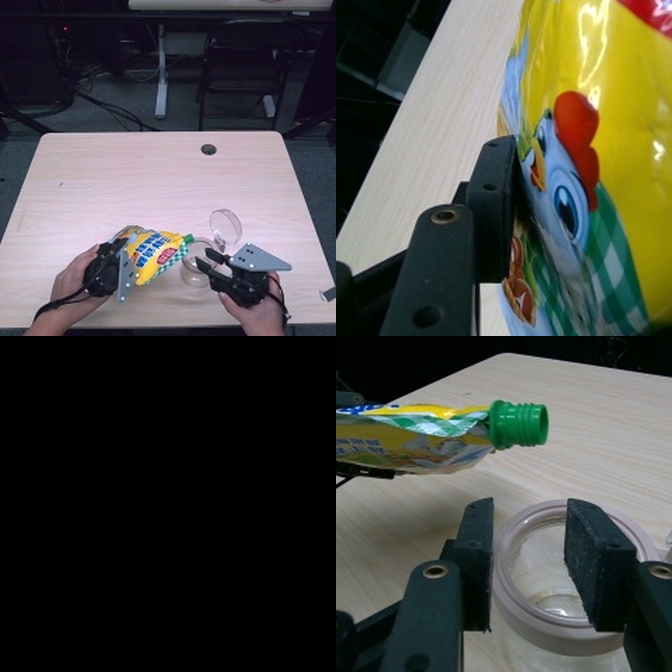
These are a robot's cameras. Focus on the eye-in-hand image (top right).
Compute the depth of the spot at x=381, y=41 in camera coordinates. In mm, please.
around 1867 mm

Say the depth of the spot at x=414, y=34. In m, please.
around 1.629 m

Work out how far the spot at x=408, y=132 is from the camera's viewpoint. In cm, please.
around 46.8 cm

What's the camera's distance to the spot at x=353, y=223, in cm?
around 50.1 cm

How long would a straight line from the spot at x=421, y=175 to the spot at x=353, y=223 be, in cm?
around 17.8 cm

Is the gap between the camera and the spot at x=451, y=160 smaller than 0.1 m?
no

